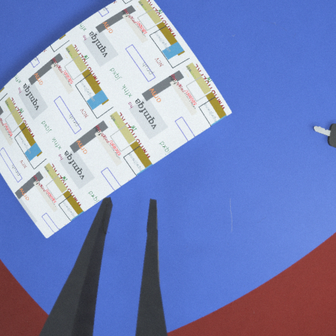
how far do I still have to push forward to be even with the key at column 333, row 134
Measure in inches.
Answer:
Roughly 5.2 inches.
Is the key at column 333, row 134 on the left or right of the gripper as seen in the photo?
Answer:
The key at column 333, row 134? right.
